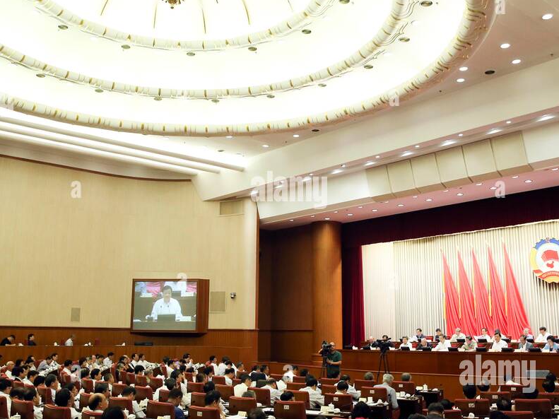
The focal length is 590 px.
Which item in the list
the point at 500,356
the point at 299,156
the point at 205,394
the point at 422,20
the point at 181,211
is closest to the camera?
the point at 205,394

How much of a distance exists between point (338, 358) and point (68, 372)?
651 centimetres

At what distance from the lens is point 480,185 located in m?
14.8

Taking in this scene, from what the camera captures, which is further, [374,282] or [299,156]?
[374,282]

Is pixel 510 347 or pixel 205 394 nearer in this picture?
pixel 205 394

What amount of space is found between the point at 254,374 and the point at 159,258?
339 inches

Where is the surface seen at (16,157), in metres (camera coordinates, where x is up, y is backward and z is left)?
(1.43, -16.63, 7.32)

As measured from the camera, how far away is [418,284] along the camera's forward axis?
1894 centimetres

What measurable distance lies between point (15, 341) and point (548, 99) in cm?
1380

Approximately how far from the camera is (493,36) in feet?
31.7

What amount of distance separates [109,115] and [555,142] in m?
9.89

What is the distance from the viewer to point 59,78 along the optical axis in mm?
11825

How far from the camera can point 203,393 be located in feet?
26.8

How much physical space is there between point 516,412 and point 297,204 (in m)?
11.8

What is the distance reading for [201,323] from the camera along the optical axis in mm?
17215

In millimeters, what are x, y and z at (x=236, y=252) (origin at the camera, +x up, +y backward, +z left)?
(-1300, -17732, 1291)

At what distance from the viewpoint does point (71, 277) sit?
17090 mm

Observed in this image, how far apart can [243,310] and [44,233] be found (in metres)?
6.05

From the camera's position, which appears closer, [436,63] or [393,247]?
[436,63]

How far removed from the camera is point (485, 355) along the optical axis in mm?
12562

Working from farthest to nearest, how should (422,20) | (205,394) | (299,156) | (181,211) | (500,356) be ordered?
(181,211) > (299,156) > (500,356) > (422,20) > (205,394)

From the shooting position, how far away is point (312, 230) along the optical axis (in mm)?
19739

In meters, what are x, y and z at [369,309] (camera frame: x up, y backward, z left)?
(-3.41, -19.94, -3.07)
